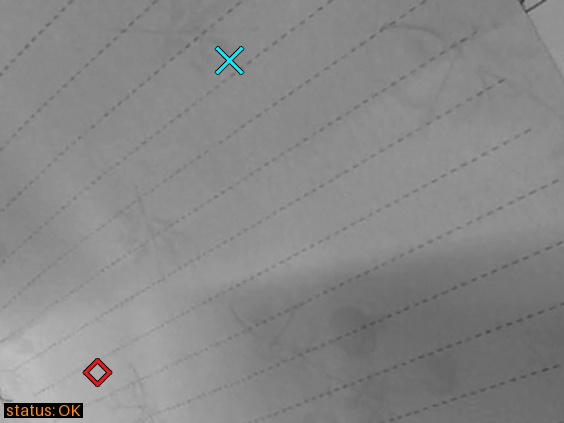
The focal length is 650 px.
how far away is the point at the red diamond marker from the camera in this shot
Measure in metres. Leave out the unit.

0.152

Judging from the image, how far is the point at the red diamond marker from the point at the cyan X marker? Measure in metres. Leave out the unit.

0.084

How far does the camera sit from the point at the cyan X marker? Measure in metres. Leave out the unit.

0.110

